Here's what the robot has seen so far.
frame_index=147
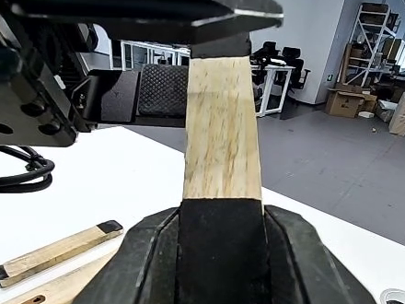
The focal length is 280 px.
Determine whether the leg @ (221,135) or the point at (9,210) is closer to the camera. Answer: The leg @ (221,135).
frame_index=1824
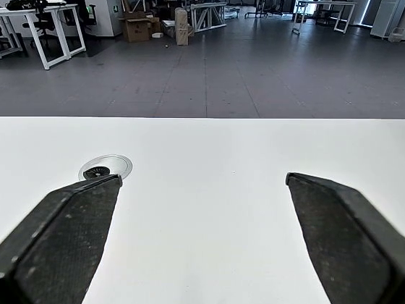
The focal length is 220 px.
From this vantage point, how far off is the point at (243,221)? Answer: 0.205 meters.
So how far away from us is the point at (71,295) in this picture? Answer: 0.062 meters.
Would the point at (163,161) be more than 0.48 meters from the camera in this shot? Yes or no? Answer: No.
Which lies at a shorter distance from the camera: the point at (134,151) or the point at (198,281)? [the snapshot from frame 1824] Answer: The point at (198,281).
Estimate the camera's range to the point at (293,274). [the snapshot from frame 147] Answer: 0.056 meters.
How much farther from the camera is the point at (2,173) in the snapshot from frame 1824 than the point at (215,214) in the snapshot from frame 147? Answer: 0.169 meters.
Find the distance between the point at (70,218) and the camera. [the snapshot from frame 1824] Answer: 0.064 meters.
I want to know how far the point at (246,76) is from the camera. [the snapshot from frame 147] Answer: 0.131 meters.
